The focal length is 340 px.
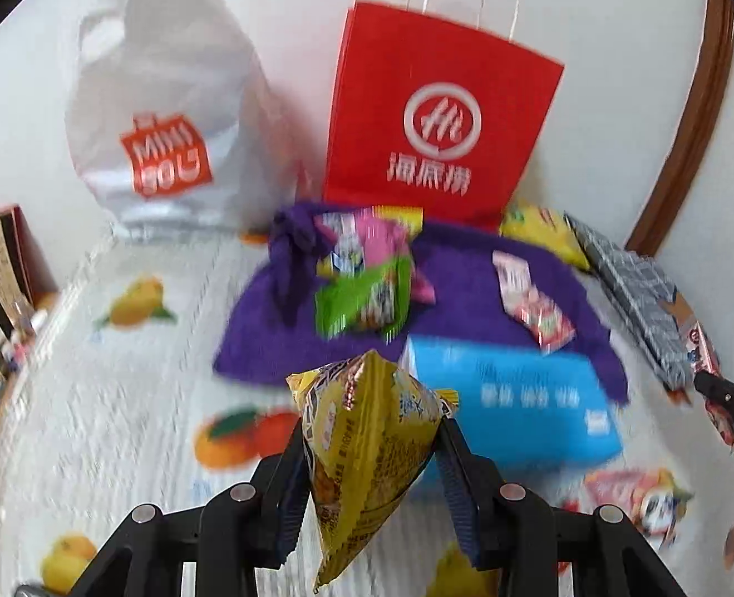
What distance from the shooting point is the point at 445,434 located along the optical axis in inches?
3.78

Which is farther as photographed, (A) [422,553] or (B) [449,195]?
(B) [449,195]

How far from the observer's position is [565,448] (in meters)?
0.164

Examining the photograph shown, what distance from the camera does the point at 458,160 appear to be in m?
0.351

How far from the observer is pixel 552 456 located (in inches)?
6.32

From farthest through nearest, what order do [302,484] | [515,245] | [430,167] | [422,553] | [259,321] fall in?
[515,245]
[430,167]
[259,321]
[422,553]
[302,484]

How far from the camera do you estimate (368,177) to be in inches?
14.37

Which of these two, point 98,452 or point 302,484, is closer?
point 302,484

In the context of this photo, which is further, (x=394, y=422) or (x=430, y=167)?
(x=430, y=167)

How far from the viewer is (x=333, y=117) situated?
1.043 ft

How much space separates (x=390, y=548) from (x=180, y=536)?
5.74 inches

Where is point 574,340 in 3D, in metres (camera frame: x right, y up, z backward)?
(0.215, -0.038, -0.308)

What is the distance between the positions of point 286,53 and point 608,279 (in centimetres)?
53.4

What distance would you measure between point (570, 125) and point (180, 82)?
550 millimetres

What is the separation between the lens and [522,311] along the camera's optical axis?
12.44 inches

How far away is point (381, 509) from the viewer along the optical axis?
0.266 ft

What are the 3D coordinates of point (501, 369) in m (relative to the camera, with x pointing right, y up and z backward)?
(0.083, -0.043, -0.197)

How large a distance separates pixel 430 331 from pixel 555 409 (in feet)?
0.439

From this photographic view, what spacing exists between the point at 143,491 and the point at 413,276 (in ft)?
0.869

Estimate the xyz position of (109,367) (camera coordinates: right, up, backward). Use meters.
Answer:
(-0.203, -0.047, -0.209)

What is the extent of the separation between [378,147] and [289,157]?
0.324 ft

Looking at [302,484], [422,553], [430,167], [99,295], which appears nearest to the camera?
[302,484]

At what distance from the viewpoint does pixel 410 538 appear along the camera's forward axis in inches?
6.42
